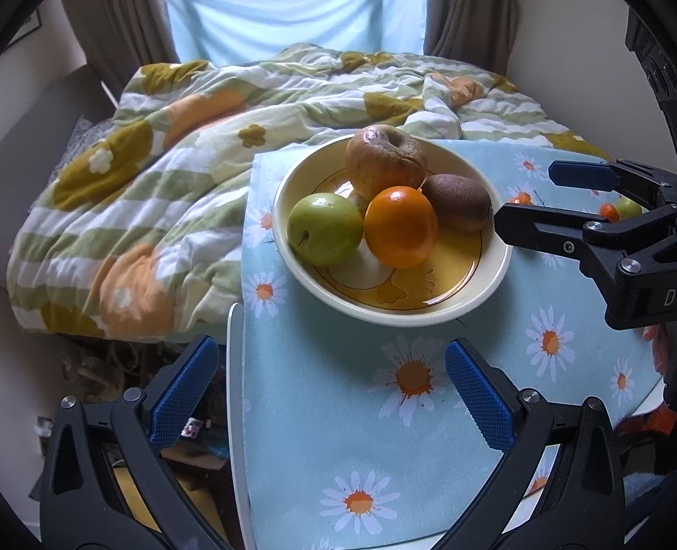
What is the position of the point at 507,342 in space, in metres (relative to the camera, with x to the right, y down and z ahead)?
(0.137, 0.056, 0.184)

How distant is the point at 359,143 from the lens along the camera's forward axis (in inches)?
7.66

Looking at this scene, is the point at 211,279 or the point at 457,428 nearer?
the point at 457,428

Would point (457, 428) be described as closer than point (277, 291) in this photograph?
Yes

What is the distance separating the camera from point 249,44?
939 millimetres

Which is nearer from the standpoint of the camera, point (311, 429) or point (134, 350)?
point (311, 429)

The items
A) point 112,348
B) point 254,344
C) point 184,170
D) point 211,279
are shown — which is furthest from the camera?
point 112,348

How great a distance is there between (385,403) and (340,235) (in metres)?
0.12

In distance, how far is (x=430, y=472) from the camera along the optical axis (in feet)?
0.47

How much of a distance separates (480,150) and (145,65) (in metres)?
1.44

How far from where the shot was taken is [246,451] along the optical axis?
154 millimetres

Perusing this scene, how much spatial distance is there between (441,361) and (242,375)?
14.0 cm

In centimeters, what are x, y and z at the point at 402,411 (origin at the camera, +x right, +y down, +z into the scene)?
(4.5, 9.5, 16.7)

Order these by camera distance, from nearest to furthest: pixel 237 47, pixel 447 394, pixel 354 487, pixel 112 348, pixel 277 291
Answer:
pixel 354 487, pixel 447 394, pixel 277 291, pixel 112 348, pixel 237 47

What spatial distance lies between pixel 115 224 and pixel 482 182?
0.69m

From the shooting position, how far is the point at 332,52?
843 millimetres

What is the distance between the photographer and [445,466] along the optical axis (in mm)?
144

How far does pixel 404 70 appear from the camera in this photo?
756 millimetres

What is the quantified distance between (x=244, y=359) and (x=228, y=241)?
29.3 centimetres

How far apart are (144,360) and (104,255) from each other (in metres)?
0.40

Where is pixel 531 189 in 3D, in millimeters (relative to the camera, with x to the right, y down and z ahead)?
(242, -103, 261)

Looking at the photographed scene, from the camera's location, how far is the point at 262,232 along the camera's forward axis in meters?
0.24

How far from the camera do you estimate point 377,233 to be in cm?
17.6
